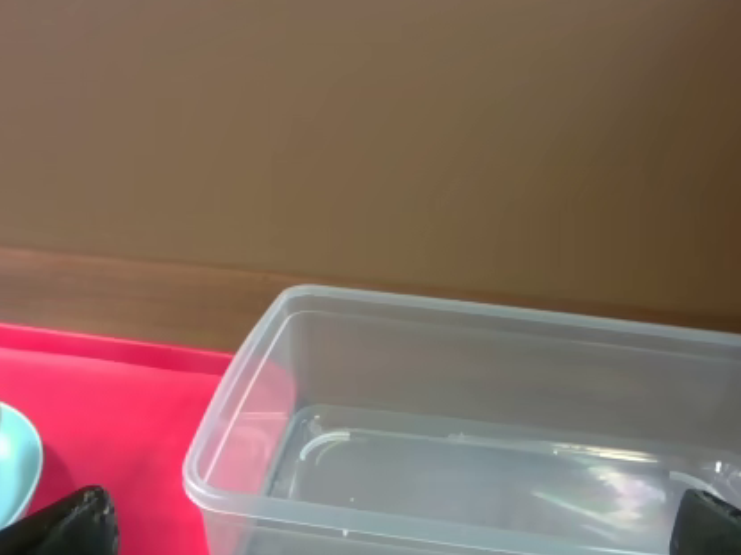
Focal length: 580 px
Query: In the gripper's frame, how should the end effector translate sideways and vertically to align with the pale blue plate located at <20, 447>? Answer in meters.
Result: 0.210 meters to the left, then 0.135 meters down
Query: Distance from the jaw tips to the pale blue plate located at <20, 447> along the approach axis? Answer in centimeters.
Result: 18.5 centimeters
